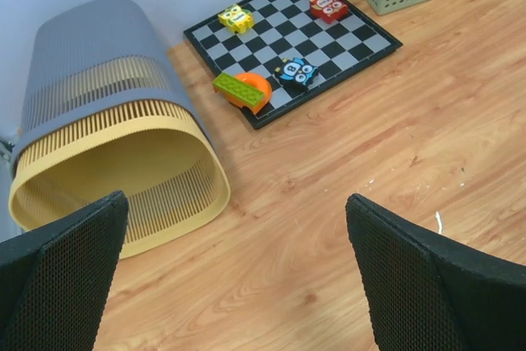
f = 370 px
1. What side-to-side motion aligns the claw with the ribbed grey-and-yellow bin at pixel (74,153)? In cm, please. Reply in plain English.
The left/right displacement of the ribbed grey-and-yellow bin at pixel (74,153) relative to the tool tip is 17.1 cm to the left.
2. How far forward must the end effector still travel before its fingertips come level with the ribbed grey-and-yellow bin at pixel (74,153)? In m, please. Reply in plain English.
The along-axis distance from the fingertips to the ribbed grey-and-yellow bin at pixel (74,153) works out to 0.156 m.
